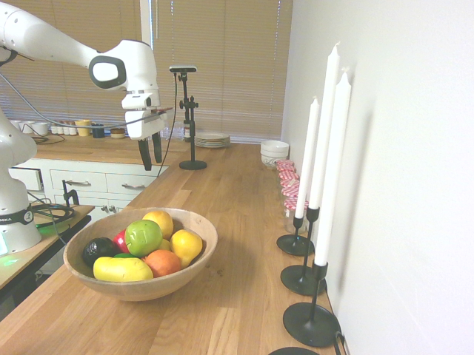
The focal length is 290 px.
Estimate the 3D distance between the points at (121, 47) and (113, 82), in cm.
9.1
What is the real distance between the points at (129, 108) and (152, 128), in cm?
9.4
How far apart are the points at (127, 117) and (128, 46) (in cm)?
18.4
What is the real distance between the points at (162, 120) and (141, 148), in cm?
14.9
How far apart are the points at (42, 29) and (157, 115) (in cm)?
35.6
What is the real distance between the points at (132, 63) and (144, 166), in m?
0.276
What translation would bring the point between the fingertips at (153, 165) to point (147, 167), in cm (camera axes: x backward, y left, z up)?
4.7, 0.6, -0.8
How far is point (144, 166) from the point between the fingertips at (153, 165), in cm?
4.9
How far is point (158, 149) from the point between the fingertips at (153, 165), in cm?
5.8
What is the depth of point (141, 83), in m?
0.775
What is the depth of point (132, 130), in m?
0.752
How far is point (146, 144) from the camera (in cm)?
80.2
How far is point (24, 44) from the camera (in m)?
0.758
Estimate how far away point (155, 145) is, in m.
0.904
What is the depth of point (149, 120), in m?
0.814
